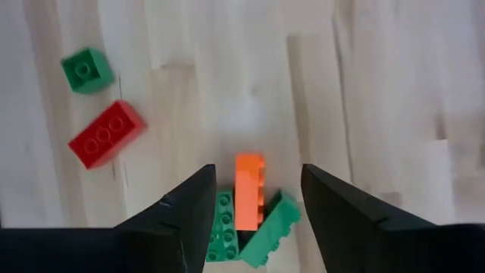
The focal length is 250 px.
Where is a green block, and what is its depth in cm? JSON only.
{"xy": [88, 72], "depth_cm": 22.1}
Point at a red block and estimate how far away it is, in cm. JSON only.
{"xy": [118, 125], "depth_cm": 22.1}
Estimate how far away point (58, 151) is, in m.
0.251
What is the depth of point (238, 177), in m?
0.205
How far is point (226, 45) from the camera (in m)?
0.233
